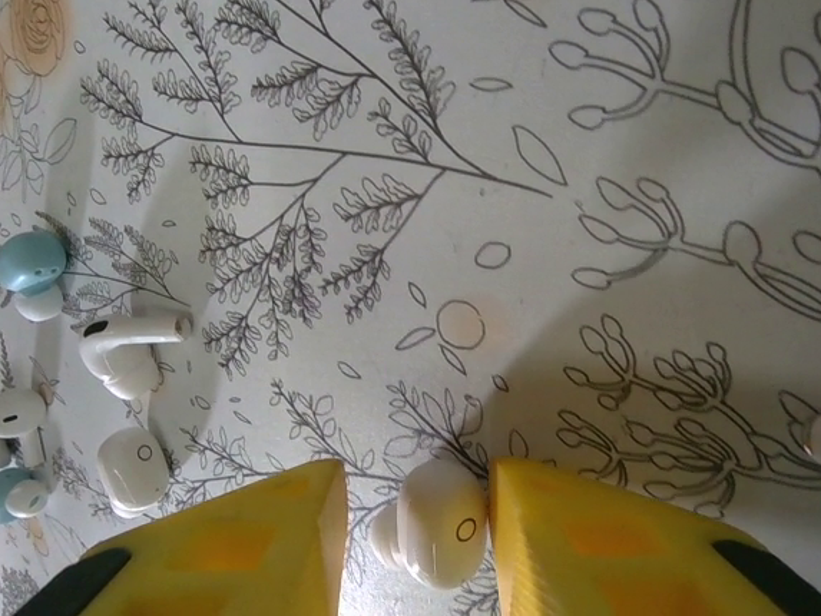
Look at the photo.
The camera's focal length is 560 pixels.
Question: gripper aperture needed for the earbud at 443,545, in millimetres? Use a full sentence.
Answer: In reality, the earbud at 443,545 is 18 millimetres wide.

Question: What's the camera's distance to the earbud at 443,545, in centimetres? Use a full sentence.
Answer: The depth of the earbud at 443,545 is 9.1 centimetres.

